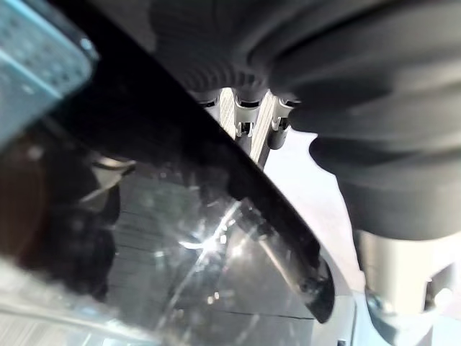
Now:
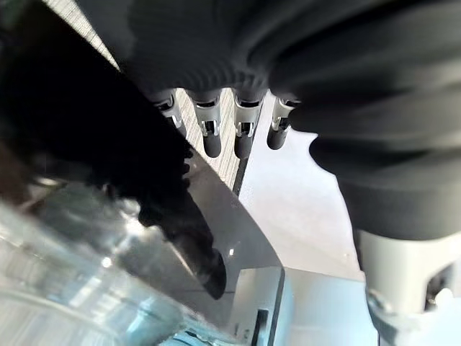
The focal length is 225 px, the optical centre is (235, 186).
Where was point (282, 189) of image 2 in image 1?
[303, 190]
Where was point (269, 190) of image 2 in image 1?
[288, 191]
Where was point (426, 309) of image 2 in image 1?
on the gripper
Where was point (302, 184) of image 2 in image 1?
[324, 187]
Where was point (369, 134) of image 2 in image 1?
on the gripper
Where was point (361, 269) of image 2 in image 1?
on the gripper
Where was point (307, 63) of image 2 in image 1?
on the gripper
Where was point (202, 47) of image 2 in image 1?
on the gripper
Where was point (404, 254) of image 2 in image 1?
on the gripper
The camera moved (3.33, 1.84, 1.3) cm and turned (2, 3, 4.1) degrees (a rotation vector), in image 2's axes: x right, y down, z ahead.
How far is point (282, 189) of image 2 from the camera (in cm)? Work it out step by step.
Match in image 1: (303, 190)
Lens distortion: small
With the camera's turn undone = (303, 190) rotated by (-2, -3, -4.1) degrees = (291, 193)
Disparity in x = 291 - 282 = 9 px, too small to triangulate
Depth by eye ≈ 84.0 cm
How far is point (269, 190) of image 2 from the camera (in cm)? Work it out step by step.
Match in image 1: (288, 191)
Lens distortion: small
With the camera's turn undone = (288, 191) rotated by (-2, -3, -4.1) degrees = (276, 195)
Disparity in x = 276 - 269 = 7 px, too small to triangulate
Depth by eye ≈ 86.4 cm
